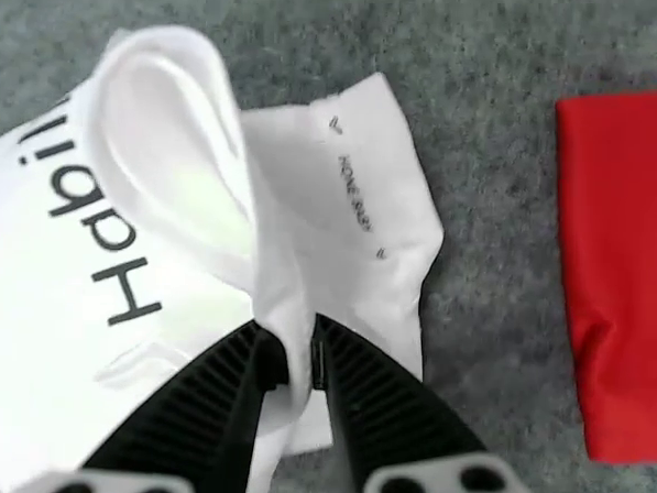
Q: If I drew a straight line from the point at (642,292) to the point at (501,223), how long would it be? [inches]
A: approximately 2.2 inches
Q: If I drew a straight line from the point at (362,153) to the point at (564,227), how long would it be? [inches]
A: approximately 3.3 inches
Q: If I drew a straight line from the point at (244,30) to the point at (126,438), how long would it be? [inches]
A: approximately 5.7 inches
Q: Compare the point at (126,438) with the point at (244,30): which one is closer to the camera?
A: the point at (126,438)
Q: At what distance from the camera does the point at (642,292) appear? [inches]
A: approximately 7.5 inches
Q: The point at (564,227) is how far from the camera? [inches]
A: approximately 7.6 inches
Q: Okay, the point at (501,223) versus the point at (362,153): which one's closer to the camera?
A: the point at (362,153)
